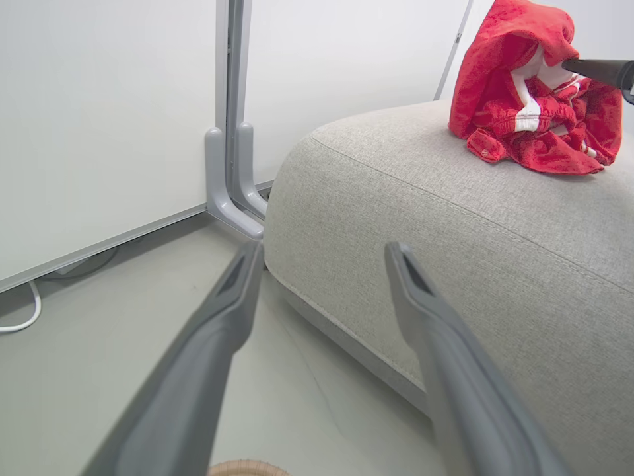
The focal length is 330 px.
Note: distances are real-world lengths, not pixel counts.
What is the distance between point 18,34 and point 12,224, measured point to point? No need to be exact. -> 10in
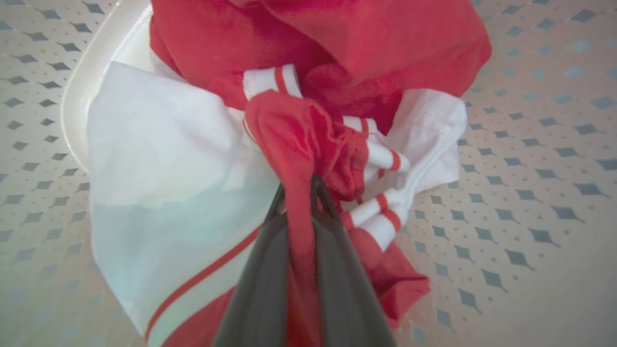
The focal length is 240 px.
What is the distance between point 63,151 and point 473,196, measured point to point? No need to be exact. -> 9in
